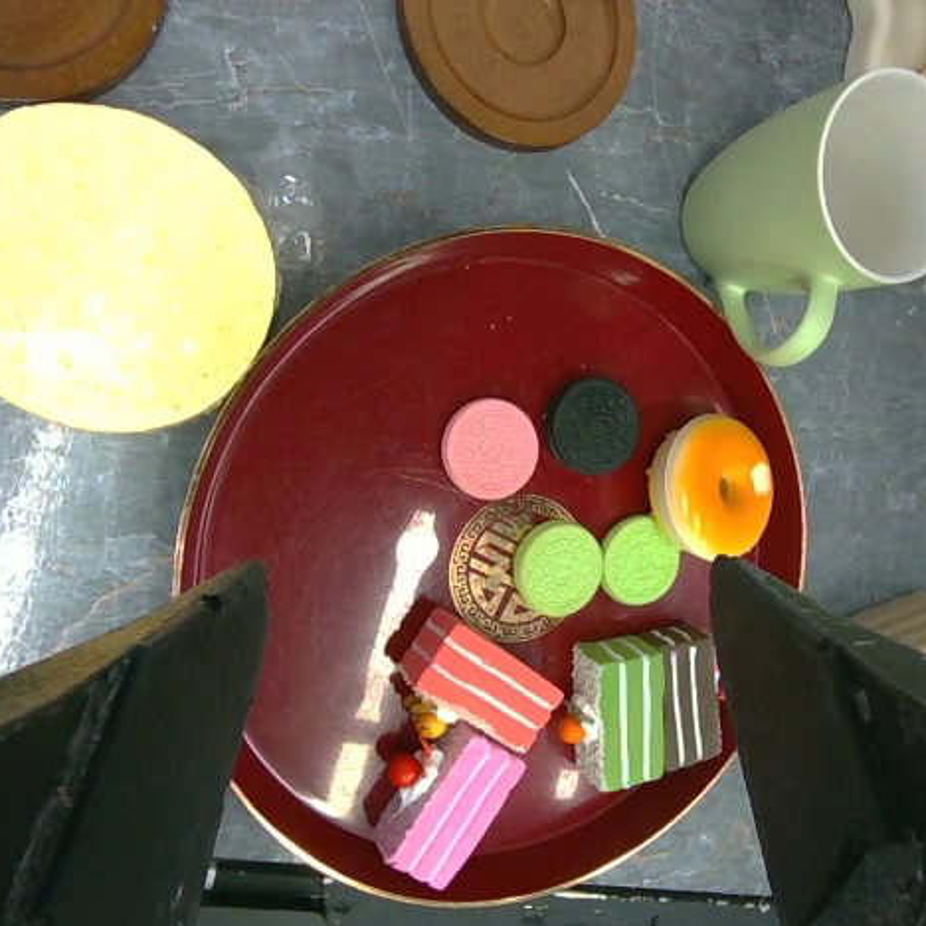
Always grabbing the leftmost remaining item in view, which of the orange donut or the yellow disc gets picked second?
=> The orange donut.
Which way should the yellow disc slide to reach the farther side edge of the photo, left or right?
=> Right.
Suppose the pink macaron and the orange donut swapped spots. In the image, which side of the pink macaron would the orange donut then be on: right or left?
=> Left.
